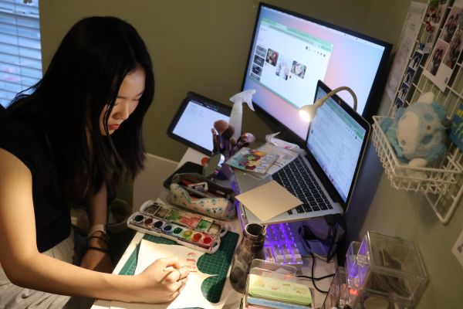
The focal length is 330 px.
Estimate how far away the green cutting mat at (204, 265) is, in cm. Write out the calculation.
Edges: (130, 254), (224, 283)
Actual size ≈ 26.9 cm
Size in pixels = √((224 - 130)² + (283 - 254)²) = 98 px
Depth = focal length · actual size / size in pixels = 330 · 26.9 / 98 = 90.6 cm
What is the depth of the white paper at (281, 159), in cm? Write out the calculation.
Edges: (266, 174), (298, 153)
Actual size ≈ 14.9 cm
Size in pixels = √((298 - 266)² + (174 - 153)²) = 38 px
Depth = focal length · actual size / size in pixels = 330 · 14.9 / 38 = 129.4 cm
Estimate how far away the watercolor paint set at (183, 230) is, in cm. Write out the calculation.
Edges: (130, 215), (220, 245)
Actual size ≈ 28.7 cm
Size in pixels = √((220 - 130)² + (245 - 215)²) = 95 px
Depth = focal length · actual size / size in pixels = 330 · 28.7 / 95 = 99.7 cm
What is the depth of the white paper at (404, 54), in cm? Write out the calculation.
Edges: (419, 2), (388, 96)
Actual size ≈ 26.9 cm
Size in pixels = √((419 - 388)² + (96 - 2)²) = 99 px
Depth = focal length · actual size / size in pixels = 330 · 26.9 / 99 = 89.7 cm
